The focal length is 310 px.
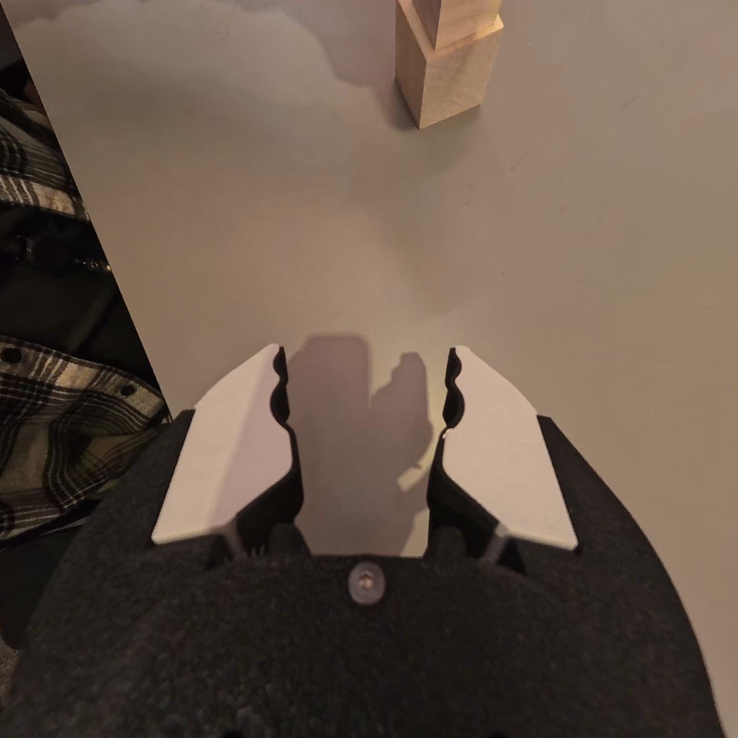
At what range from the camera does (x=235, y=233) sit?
0.795ft

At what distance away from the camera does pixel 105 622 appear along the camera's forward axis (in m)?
0.047

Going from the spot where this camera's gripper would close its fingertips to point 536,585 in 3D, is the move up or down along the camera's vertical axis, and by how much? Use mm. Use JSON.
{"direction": "down", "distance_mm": 46}

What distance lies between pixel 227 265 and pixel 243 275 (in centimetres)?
1.6

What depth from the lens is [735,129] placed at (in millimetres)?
221

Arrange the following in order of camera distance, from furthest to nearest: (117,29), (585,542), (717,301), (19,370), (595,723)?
1. (117,29)
2. (19,370)
3. (717,301)
4. (585,542)
5. (595,723)

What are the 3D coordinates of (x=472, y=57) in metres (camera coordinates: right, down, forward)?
(0.066, -0.199, 0.198)

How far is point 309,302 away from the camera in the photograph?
0.234 meters

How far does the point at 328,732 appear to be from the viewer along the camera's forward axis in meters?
0.036

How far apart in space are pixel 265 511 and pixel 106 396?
33.3 centimetres

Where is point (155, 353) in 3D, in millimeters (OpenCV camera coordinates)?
(-165, -12, 239)

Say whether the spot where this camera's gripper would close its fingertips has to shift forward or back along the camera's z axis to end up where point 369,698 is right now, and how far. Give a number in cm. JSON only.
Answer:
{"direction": "back", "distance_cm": 10.5}

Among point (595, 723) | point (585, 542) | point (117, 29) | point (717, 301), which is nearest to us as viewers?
point (595, 723)

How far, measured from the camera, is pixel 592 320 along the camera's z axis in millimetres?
218

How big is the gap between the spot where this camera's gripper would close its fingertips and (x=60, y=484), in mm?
321

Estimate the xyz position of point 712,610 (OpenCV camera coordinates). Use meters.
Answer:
(0.218, 0.153, 0.196)

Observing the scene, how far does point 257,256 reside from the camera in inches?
9.43

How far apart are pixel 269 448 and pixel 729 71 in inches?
15.73

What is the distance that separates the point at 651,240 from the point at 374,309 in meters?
0.202

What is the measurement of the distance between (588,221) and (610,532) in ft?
0.791

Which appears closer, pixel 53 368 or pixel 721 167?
pixel 721 167

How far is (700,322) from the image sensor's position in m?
0.212

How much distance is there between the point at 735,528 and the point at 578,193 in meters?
0.247

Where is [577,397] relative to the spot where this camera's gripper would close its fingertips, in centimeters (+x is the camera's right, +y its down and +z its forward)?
(14.4, 2.9, 7.0)

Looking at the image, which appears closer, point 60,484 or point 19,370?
point 19,370

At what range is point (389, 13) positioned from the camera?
0.248 metres

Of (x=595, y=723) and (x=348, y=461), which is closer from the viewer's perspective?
(x=595, y=723)
